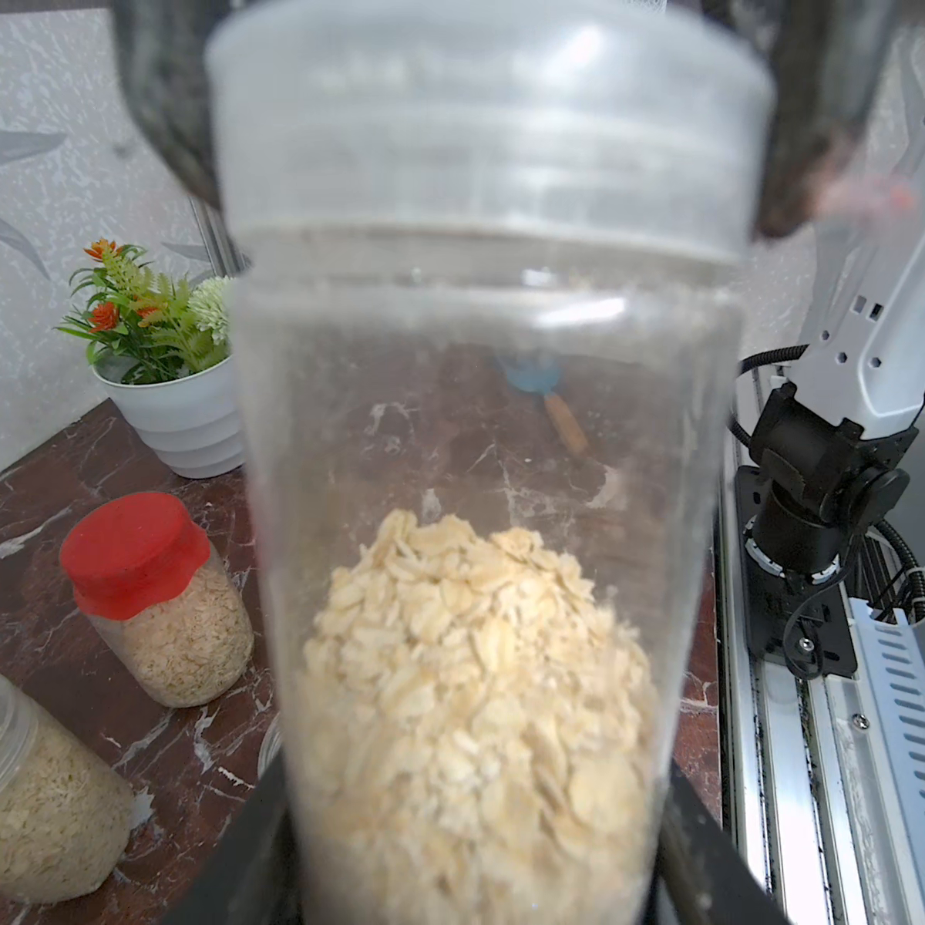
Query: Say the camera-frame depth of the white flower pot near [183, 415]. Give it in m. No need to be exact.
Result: 0.47 metres
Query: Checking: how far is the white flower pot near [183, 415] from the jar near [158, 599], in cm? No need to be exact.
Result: 22 centimetres
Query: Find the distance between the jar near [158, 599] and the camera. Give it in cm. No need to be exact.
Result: 29 centimetres
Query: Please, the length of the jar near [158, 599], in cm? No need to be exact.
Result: 14 centimetres
